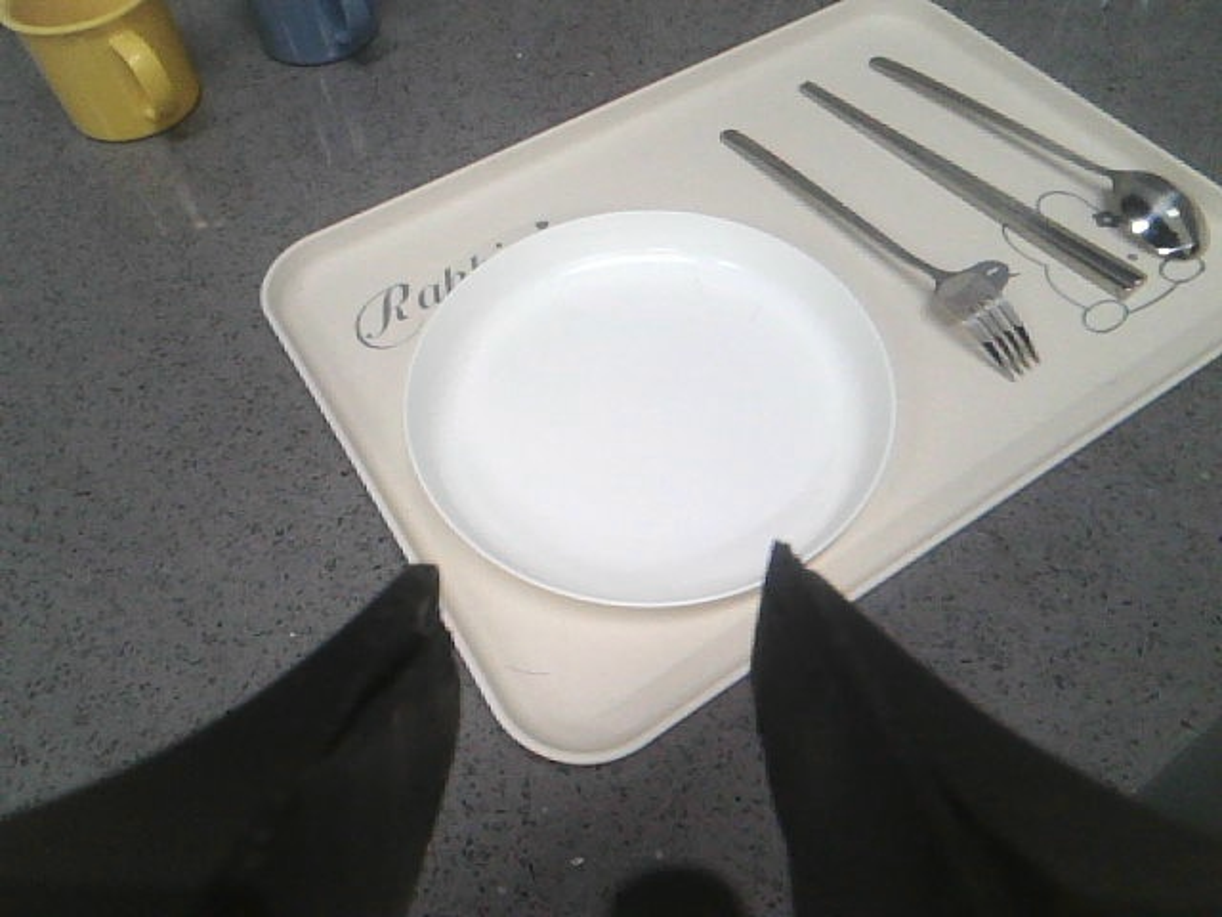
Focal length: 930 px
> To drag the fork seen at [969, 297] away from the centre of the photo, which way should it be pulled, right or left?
right
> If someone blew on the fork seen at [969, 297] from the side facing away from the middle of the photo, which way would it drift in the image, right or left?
left
